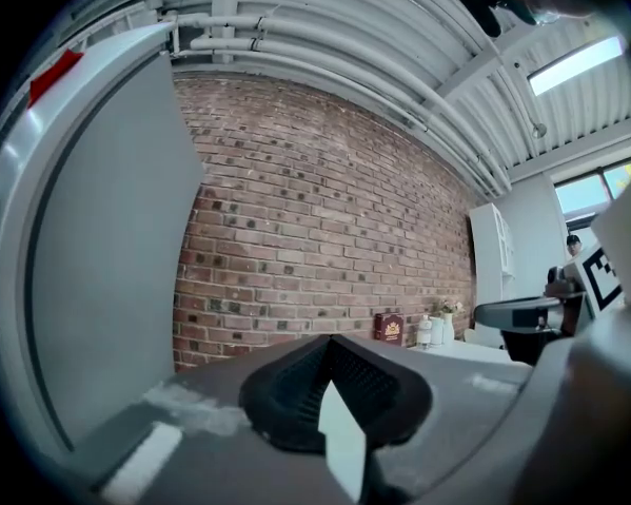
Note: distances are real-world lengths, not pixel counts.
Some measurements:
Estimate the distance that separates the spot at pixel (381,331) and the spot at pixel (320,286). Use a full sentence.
The spot at pixel (320,286) lies at a distance from the spot at pixel (381,331) of about 383 millimeters.
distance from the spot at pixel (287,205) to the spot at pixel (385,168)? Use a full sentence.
As the crow flies, the spot at pixel (287,205) to the spot at pixel (385,168) is 726 millimeters.
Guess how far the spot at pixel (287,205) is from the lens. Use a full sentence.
The z-distance from the camera to the spot at pixel (287,205) is 701 millimeters.
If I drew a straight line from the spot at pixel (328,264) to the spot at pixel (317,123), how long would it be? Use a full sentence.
The distance of the spot at pixel (328,264) from the spot at pixel (317,123) is about 863 millimeters.
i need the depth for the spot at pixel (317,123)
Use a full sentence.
Looking through the camera, the spot at pixel (317,123) is about 831 millimeters away.
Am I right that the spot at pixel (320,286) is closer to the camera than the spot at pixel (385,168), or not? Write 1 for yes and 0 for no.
1
